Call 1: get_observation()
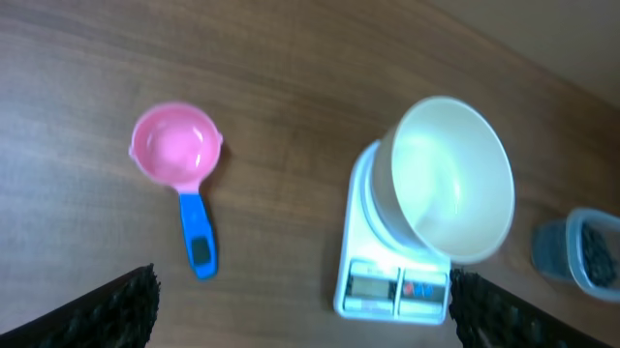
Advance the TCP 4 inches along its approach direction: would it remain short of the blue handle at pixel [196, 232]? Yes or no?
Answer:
yes
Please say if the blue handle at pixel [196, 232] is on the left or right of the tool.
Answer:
left
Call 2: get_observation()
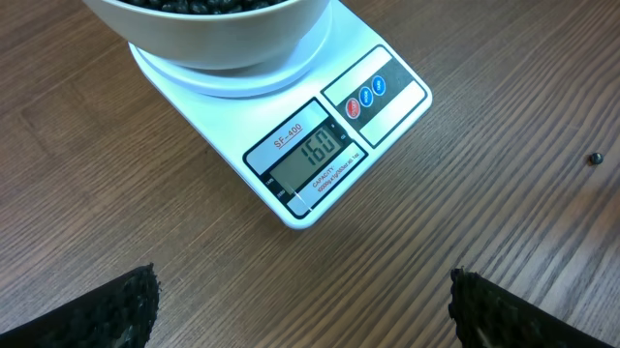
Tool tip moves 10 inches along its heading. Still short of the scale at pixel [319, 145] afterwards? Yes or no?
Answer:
no
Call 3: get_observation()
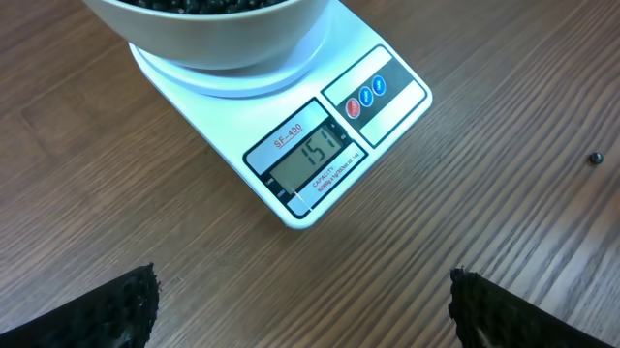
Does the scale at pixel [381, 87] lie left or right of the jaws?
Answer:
right
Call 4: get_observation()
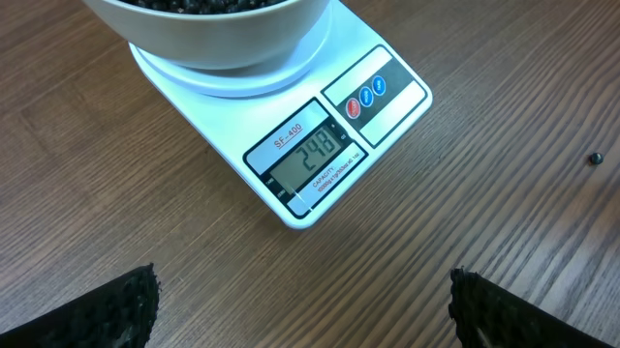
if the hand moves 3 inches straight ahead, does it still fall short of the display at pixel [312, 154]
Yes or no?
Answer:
yes
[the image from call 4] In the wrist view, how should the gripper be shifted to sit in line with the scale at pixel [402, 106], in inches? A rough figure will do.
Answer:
right: 3 and up: 1
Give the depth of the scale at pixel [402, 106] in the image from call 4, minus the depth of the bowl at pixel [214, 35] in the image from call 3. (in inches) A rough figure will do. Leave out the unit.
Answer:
4
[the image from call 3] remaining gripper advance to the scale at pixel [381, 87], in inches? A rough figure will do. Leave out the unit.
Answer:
7
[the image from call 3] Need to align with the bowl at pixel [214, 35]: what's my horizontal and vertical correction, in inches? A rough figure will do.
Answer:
left: 2 and up: 3
